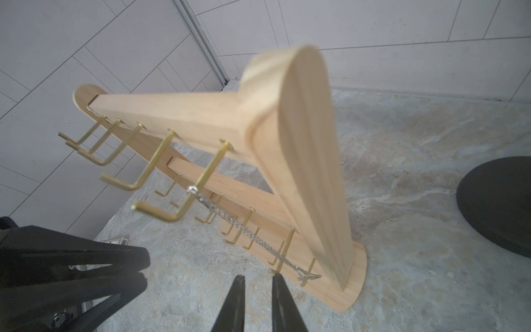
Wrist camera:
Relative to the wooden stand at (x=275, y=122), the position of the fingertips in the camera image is lower.
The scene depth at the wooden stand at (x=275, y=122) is 4 cm.
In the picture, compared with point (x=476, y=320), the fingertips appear higher.
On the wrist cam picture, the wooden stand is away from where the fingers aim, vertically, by 8 cm up.
